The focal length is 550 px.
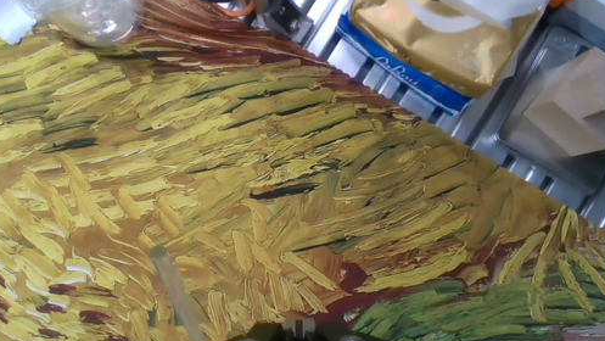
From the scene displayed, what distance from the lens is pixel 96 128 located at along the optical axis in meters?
0.512

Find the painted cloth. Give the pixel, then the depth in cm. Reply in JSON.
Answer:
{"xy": [280, 195], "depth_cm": 50.6}

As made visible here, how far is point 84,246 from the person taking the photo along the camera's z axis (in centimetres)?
50.3

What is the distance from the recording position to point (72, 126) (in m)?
0.512

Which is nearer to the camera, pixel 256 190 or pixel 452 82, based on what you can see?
pixel 452 82

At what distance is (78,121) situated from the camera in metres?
0.513

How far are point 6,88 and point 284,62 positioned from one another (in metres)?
0.258

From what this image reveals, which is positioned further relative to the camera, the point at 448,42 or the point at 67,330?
the point at 67,330

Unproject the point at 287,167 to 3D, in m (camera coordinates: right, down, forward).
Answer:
(-0.014, -0.003, 0.508)

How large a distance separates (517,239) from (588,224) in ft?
0.217

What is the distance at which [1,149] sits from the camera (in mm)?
511

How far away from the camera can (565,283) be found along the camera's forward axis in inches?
19.60

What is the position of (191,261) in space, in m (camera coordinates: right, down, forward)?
(-0.101, 0.083, 0.502)

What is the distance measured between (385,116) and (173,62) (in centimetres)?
20.4

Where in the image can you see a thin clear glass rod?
(175, 292)

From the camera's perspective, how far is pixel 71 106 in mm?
514

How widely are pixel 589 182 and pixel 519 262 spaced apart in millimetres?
98

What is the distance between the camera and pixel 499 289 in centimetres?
49.7
